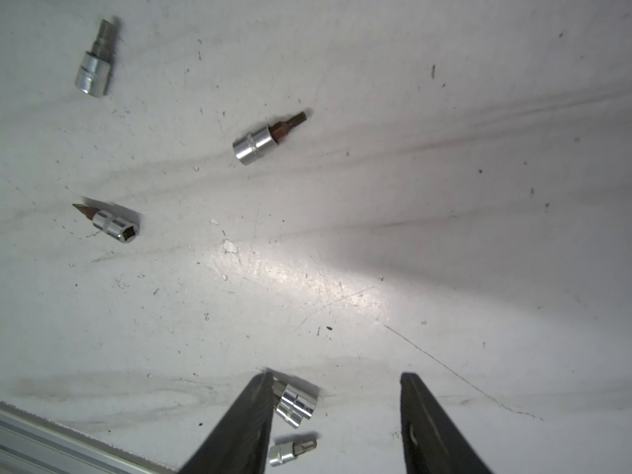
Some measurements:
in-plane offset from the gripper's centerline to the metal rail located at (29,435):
left 25 cm, down 14 cm
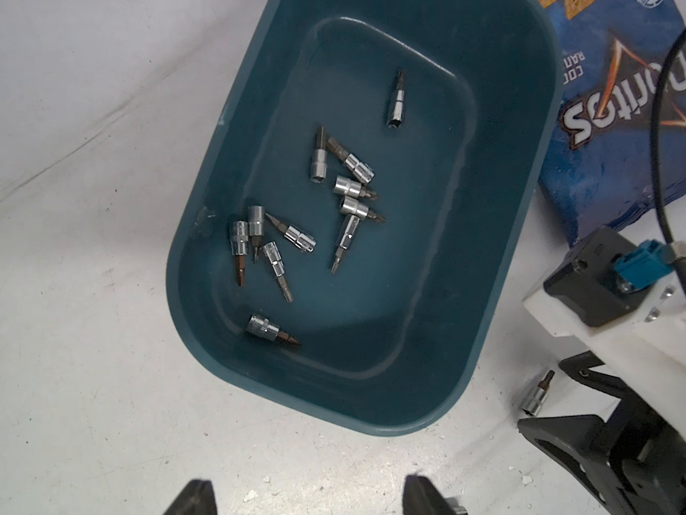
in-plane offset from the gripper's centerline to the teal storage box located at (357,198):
right 4 cm, up 3 cm
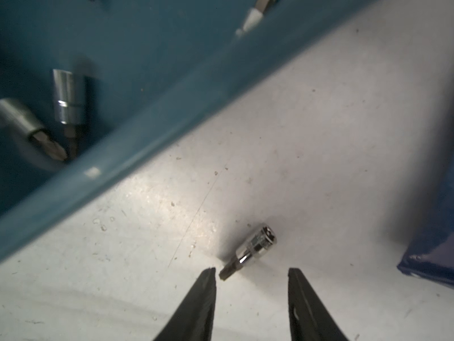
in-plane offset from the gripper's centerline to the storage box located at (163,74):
left 4 cm, up 9 cm
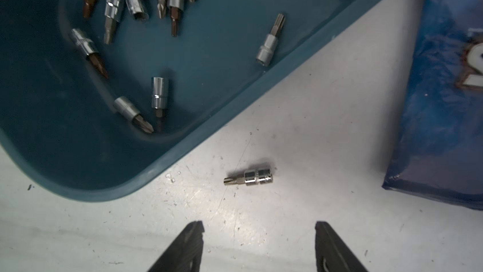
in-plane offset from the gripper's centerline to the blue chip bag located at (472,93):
right 13 cm, up 5 cm
